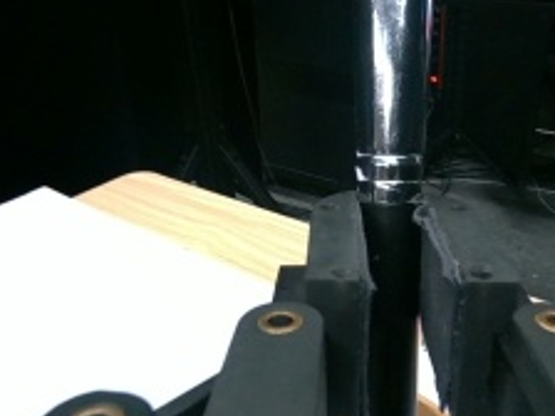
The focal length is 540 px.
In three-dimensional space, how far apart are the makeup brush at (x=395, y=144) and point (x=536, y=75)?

1.82m

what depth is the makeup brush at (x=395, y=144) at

0.08m

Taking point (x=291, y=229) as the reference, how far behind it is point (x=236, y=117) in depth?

1.02m

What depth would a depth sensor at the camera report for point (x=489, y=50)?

1.75m

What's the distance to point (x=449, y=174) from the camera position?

1.95m

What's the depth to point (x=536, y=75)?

1.65m

